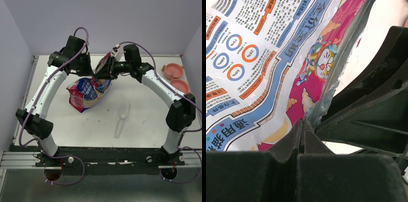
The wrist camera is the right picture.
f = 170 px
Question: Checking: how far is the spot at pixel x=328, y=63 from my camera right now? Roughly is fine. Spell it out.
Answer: One hundred thirty-seven millimetres.

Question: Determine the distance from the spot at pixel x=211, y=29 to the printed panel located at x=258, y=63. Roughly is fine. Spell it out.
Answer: One hundred nine millimetres.

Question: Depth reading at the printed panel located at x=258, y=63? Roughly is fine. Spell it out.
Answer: Two hundred five millimetres.

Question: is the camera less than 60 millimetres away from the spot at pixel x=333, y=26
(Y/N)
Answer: N.

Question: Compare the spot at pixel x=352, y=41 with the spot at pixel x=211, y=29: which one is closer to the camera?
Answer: The spot at pixel x=352, y=41.

